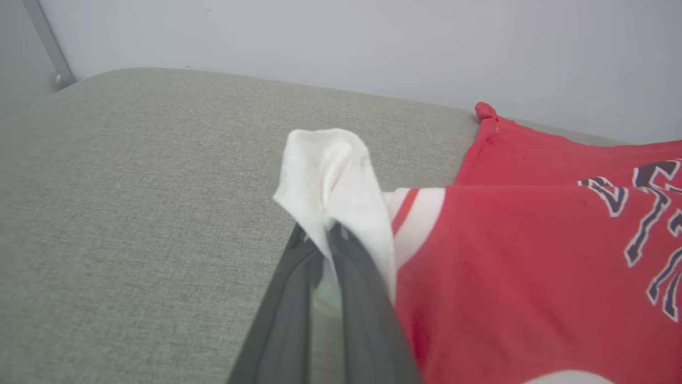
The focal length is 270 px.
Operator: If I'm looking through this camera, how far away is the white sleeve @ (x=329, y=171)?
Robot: 95 mm
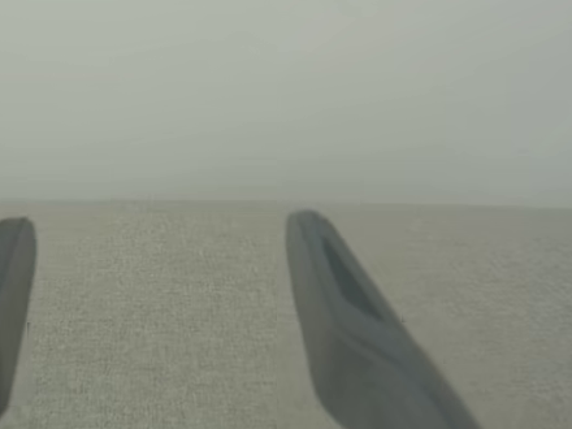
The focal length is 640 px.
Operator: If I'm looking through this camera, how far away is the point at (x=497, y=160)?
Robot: 702 mm
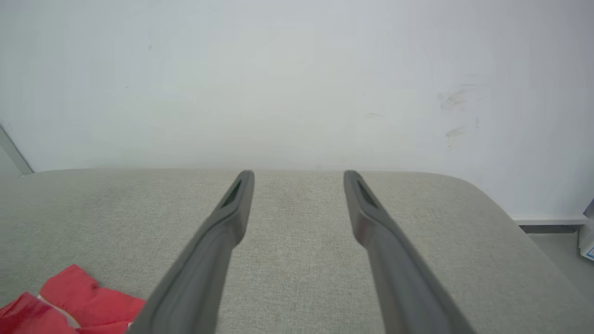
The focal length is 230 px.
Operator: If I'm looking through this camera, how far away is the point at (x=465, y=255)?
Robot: 282 mm
